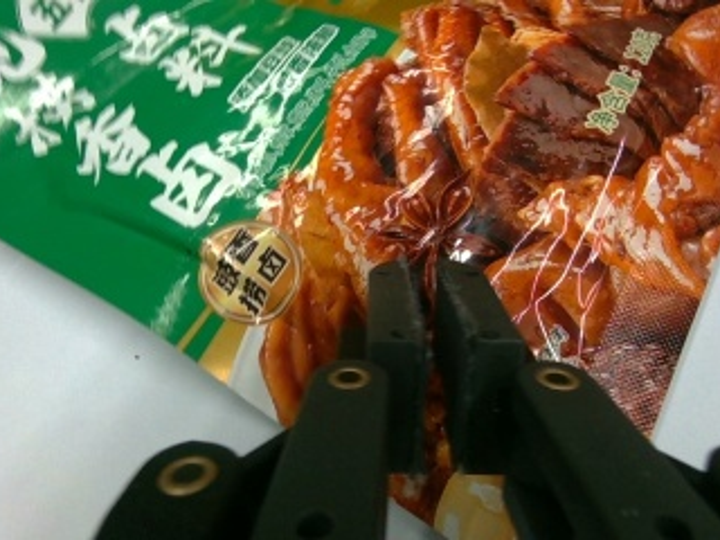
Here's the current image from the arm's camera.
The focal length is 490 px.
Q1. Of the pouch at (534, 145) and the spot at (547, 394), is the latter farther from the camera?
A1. no

